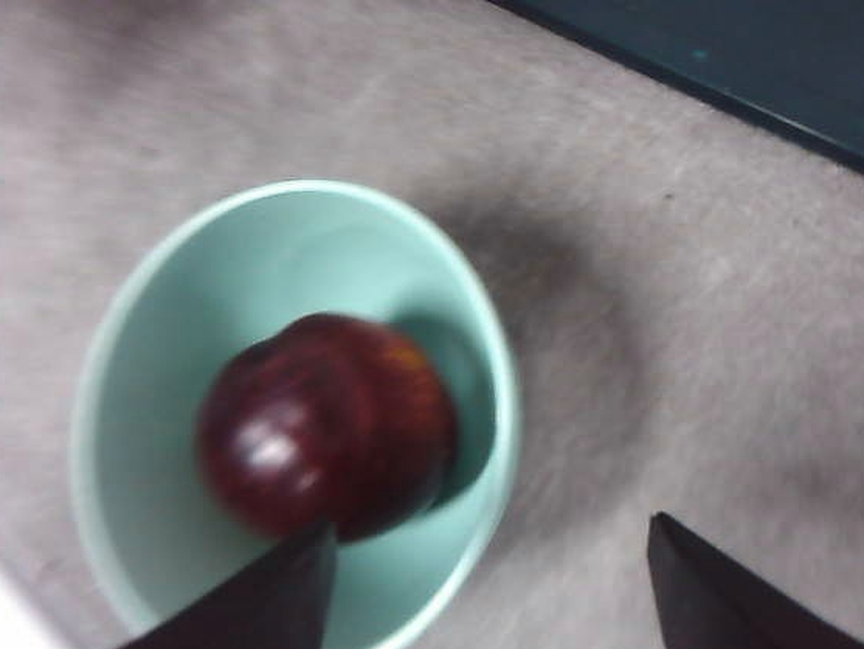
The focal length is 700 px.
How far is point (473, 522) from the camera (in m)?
0.184
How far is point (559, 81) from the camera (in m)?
0.216
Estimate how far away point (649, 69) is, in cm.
20.4
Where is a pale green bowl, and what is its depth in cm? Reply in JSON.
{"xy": [281, 252], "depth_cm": 19.2}
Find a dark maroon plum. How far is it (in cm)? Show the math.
Location: (329, 419)
Opposite edges: (218, 495), (435, 371)
Span in pixels = sqrt((435 - 218)**2 + (495 - 371)**2) = 250 px
Real span ~ 6.2 cm
Depth = focal length * real span / span in pixels = 700 * 6.2 / 250 = 17.4 cm
